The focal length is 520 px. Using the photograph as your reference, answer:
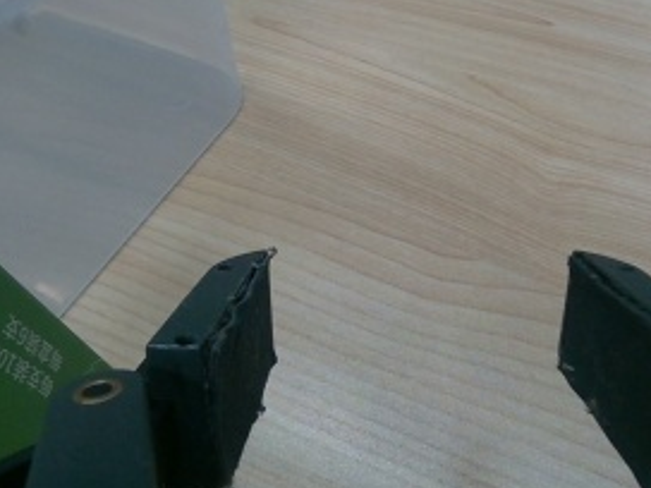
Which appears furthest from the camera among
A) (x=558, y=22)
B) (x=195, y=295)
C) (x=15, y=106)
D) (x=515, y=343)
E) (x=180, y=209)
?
(x=558, y=22)

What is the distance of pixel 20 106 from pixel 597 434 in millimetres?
184

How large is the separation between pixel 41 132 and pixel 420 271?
12.3 cm

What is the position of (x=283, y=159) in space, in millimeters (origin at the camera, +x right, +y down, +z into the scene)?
(-17, -35, 217)

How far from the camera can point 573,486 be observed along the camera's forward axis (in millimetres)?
139

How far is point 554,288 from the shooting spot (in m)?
0.174

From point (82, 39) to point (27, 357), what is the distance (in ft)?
0.315

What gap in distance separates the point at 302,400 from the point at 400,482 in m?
0.038

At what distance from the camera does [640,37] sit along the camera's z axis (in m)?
0.248

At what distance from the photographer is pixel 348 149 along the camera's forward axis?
0.713 ft

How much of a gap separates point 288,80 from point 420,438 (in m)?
0.169

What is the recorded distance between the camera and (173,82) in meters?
0.192

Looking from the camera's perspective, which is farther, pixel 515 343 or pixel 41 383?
pixel 515 343

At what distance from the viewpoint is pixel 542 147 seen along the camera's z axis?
211mm

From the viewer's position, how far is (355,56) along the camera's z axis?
25.2 cm

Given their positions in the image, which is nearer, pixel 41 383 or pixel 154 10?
pixel 41 383

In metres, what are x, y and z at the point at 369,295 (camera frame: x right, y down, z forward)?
(0.016, 0.018, 0.178)

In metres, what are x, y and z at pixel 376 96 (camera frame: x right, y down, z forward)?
(0.024, -0.066, 0.234)

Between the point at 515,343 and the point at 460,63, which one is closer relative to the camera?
the point at 515,343

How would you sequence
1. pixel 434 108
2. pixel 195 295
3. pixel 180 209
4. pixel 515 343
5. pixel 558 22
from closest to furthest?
pixel 195 295 < pixel 515 343 < pixel 180 209 < pixel 434 108 < pixel 558 22

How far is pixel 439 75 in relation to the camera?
0.240 meters

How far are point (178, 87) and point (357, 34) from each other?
0.354ft

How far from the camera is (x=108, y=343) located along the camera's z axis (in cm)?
17.5
